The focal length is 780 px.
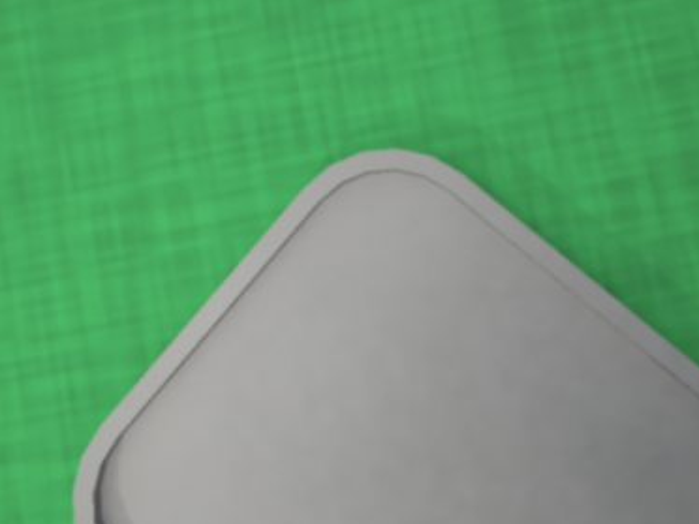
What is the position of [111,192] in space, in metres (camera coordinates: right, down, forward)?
(-0.100, -0.029, 0.325)

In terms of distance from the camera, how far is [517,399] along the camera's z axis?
1.022ft

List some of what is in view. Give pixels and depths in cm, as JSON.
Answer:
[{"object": "tray", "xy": [421, 446], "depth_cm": 31.3}]

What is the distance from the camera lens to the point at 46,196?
0.326 metres

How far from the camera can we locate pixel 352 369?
0.315 meters

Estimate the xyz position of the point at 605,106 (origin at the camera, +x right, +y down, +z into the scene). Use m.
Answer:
(0.104, -0.064, 0.317)

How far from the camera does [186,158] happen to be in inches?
12.75

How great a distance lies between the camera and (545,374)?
31.1cm

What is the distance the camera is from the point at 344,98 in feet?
1.055

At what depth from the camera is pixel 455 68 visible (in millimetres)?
320

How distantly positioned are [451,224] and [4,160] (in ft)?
0.625

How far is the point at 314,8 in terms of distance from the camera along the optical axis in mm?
324
